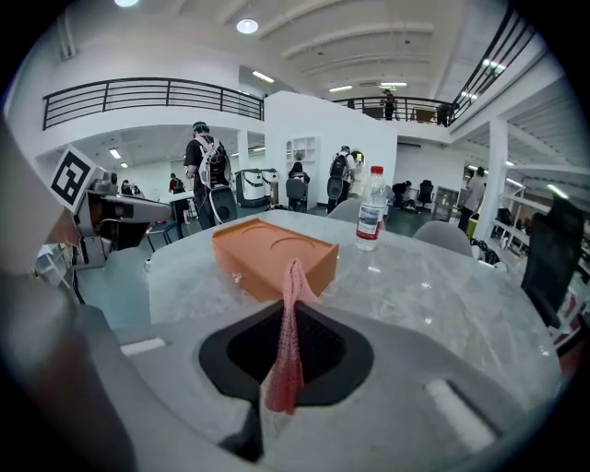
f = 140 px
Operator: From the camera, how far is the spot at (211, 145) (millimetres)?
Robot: 1224 millimetres
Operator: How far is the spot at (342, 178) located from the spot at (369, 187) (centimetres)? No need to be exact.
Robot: 267 centimetres
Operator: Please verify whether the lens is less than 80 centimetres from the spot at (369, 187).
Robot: Yes
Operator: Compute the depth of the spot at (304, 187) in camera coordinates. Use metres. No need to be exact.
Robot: 2.82 metres
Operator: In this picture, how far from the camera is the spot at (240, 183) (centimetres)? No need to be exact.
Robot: 362 centimetres
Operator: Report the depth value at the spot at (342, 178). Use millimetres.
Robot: 2655 millimetres
